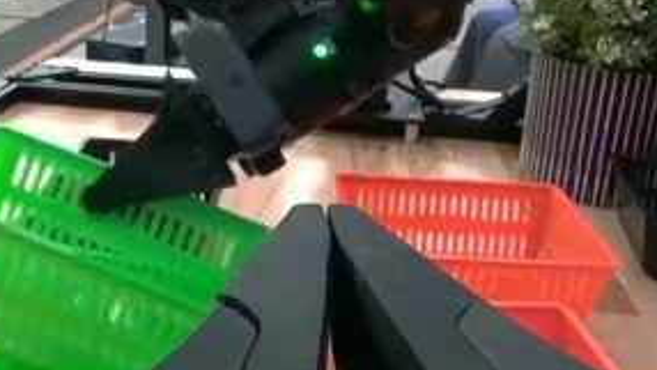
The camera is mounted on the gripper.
Question: i need the depth for the point at x=644, y=83
Answer: About 0.583 m.

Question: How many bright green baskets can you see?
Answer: I can see one green basket.

Question: the point at x=584, y=120 or the green basket located at x=24, y=240 nearer to camera
Answer: Pretty sure it's the green basket located at x=24, y=240.

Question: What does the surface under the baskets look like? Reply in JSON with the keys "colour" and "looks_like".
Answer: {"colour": "light brown", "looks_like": "wood"}

Question: camera to the point at x=632, y=322 distance pls
Answer: 0.478 m.

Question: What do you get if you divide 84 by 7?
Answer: 84 divided by 7 is 12.

Question: Find the depth of the point at x=621, y=72.
Answer: Maybe 0.581 m.

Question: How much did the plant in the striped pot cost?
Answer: I can't tell its price from here.

